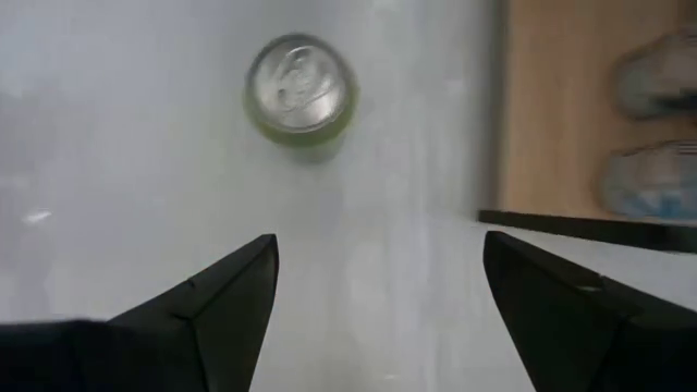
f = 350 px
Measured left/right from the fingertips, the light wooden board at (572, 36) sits 0.172 meters to the right.
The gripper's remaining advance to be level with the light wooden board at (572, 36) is 0.214 meters.
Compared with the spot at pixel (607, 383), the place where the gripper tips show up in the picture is higher.
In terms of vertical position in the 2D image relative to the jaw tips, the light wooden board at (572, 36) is further up.
